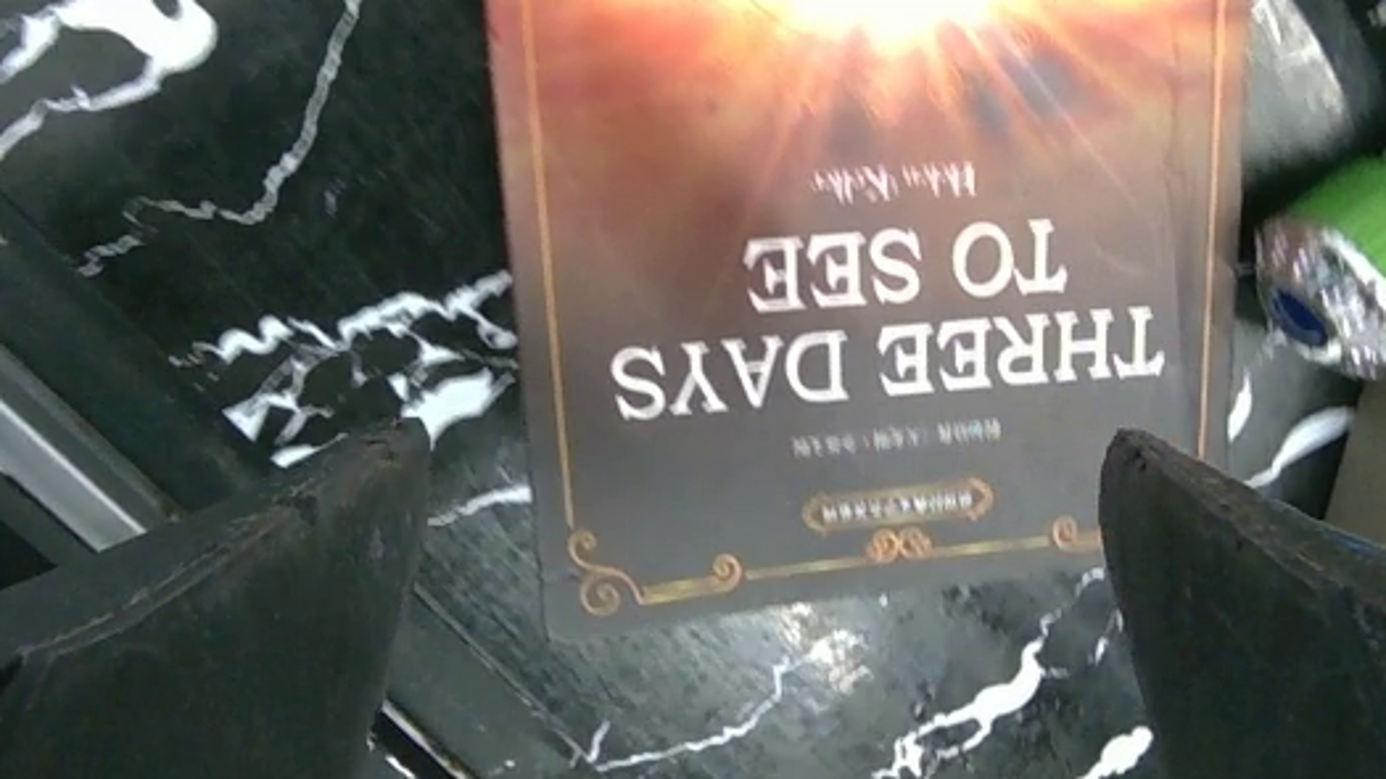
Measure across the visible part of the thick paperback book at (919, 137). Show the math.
True size ≈ 14.2 cm
Edge pixels: (503, 157), (1236, 122)
Size in pixels = √((1236 - 503)² + (157 - 122)²) = 734 px
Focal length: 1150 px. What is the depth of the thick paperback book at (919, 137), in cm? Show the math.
Distance from the camera = focal length · true size / size in pixels = 1150 · 14.2 / 734 = 22.2 cm
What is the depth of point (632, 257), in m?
0.21
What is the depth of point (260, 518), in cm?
10.7
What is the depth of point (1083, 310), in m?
0.23
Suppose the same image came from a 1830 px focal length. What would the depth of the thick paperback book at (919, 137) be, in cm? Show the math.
Distance from the camera = focal length · true size / size in pixels = 1830 · 14.2 / 734 = 35.4 cm
